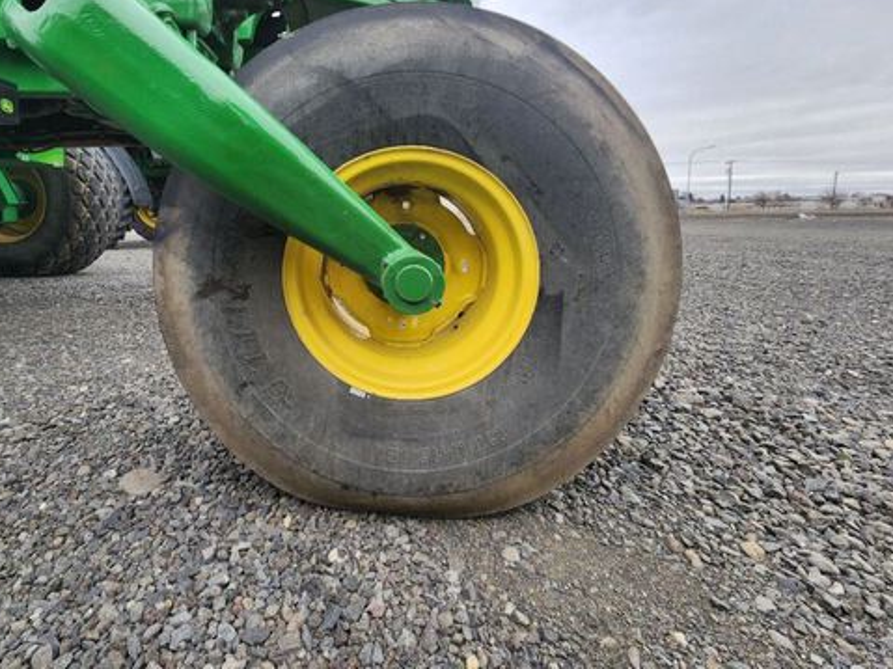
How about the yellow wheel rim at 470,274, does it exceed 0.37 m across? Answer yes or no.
yes
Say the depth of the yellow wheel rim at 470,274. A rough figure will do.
Somewhere near 1.3 m.
